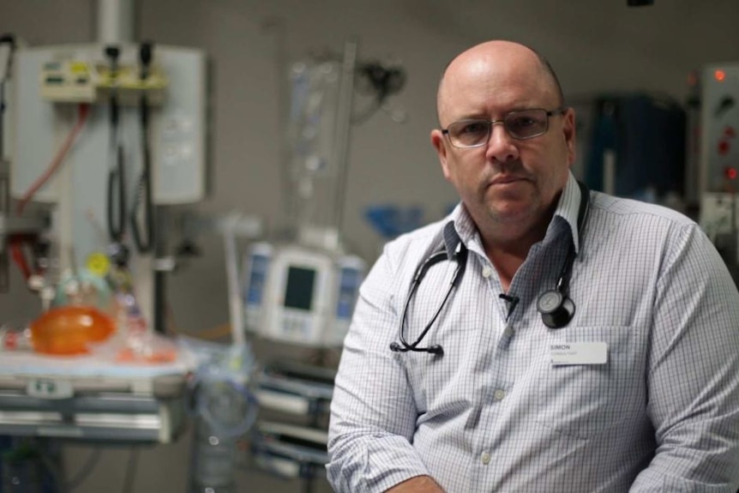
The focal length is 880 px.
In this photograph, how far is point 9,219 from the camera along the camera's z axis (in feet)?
9.84

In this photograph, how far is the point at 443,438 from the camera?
5.91 ft

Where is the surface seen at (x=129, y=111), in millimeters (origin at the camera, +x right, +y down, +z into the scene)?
(-838, -469, 3072)

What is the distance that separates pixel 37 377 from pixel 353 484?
1.33 m

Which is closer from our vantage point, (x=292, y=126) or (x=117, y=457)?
(x=292, y=126)

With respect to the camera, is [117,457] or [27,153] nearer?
[27,153]

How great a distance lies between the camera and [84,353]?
2.88m

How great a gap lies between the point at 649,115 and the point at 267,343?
189cm

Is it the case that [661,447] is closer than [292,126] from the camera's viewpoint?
Yes

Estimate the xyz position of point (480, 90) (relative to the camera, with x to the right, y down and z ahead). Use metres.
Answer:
(0.22, -0.31, 1.78)

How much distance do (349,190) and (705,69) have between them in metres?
1.62

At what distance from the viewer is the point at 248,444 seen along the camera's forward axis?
3.21 m

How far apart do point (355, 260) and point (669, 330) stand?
5.50 ft

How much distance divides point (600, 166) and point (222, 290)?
173cm

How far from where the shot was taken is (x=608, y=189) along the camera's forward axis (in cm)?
296

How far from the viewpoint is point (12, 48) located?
10.3 feet

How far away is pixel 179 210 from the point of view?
399 centimetres

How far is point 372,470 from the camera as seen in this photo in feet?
5.83

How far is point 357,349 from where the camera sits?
1.93 m

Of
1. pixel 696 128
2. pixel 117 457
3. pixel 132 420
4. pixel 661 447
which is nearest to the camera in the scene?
pixel 661 447

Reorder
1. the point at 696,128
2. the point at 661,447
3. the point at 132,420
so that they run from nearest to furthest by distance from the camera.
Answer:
the point at 661,447
the point at 132,420
the point at 696,128

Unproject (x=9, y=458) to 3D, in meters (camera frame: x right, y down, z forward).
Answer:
(-1.31, 0.77, 3.21)

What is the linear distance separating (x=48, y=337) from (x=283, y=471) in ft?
3.03
